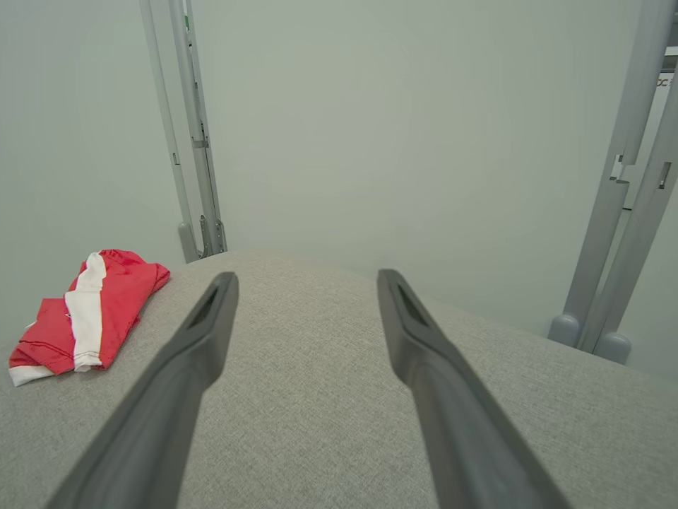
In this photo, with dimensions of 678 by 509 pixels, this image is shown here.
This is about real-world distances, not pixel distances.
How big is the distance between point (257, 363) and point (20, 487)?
0.189 meters

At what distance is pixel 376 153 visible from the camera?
0.740 m

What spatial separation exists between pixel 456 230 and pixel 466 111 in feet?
0.700

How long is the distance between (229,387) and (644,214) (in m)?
0.590

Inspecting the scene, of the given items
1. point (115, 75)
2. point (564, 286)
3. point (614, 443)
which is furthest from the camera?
point (115, 75)

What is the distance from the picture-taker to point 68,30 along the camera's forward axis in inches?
27.81

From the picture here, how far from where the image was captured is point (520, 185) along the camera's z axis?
1.993 feet

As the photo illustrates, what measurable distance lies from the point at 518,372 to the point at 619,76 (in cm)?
44.2

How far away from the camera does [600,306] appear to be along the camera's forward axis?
594 millimetres

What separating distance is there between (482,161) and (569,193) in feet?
0.454

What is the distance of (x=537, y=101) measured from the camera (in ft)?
1.823

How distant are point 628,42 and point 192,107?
3.184 ft

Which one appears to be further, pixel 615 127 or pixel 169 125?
pixel 169 125

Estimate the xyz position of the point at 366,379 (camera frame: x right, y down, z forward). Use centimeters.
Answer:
(2.2, 10.5, 29.4)

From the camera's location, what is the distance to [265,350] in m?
0.326

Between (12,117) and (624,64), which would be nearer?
(624,64)

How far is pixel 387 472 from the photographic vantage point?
0.726ft

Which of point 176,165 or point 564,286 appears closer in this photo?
point 564,286

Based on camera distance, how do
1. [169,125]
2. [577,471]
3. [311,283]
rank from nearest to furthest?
[577,471], [311,283], [169,125]

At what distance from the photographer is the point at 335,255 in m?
0.899

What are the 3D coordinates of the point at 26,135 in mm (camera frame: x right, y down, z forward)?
(-711, -274, 693)

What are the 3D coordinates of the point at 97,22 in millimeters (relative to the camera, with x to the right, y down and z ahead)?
(-577, -560, 748)

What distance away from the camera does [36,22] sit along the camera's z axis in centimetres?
65.6
